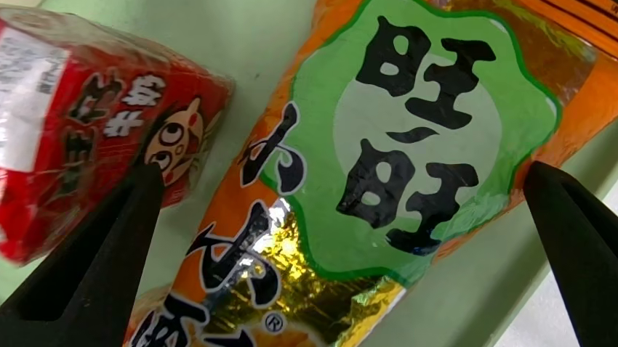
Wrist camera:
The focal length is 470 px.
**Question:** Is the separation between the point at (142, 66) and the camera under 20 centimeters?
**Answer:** yes

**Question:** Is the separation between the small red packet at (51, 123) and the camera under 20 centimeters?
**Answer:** yes

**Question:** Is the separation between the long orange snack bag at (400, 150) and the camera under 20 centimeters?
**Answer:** yes

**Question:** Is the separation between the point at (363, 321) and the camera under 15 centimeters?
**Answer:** yes

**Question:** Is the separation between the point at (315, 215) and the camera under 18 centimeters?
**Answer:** yes

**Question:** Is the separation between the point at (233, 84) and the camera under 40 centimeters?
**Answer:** yes

